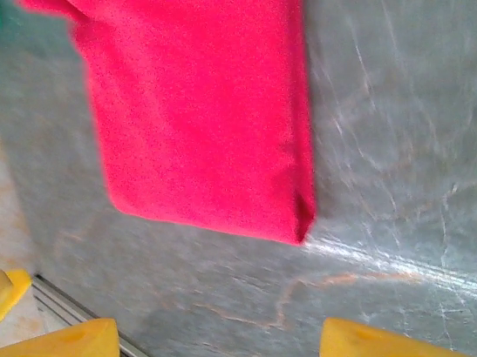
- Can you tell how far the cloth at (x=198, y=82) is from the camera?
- Depth: 194 mm.
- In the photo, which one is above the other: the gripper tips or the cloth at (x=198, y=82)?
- In the photo, the cloth at (x=198, y=82) is above the gripper tips.
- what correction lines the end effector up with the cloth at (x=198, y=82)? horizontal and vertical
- The move is 12 mm to the left and 51 mm up.
